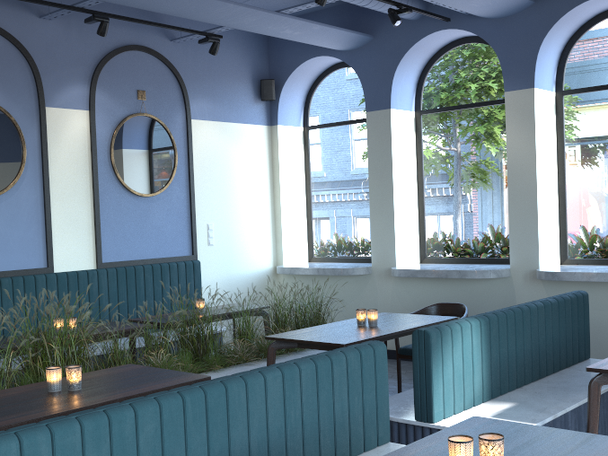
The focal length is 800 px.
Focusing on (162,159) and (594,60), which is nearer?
(594,60)

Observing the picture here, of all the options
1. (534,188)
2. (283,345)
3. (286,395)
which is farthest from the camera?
(534,188)

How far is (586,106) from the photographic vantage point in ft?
25.2

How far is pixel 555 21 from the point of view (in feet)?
24.0

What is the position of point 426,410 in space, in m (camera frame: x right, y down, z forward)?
(0.65, 0.98, 4.26)

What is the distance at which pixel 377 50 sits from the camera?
858 centimetres

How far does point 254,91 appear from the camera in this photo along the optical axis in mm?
9407

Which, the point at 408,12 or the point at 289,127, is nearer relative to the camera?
the point at 408,12

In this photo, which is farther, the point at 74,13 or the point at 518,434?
the point at 74,13

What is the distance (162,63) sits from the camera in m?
8.34

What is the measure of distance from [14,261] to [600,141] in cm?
550

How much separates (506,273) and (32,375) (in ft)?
15.0

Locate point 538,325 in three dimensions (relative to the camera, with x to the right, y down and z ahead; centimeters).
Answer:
(153, 64, 523)

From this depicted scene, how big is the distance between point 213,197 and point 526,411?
16.9 ft

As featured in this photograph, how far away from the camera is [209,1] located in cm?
680

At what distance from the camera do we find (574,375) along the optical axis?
5325 millimetres

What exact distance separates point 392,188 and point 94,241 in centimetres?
315

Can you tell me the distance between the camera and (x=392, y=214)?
8533 mm

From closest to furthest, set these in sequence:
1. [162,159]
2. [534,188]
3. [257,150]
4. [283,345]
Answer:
1. [283,345]
2. [534,188]
3. [162,159]
4. [257,150]

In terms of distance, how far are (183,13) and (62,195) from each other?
2023 millimetres

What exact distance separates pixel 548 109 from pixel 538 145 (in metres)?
0.43

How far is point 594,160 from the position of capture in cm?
765

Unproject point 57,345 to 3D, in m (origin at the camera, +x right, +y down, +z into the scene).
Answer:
(-1.56, 0.74, 5.00)
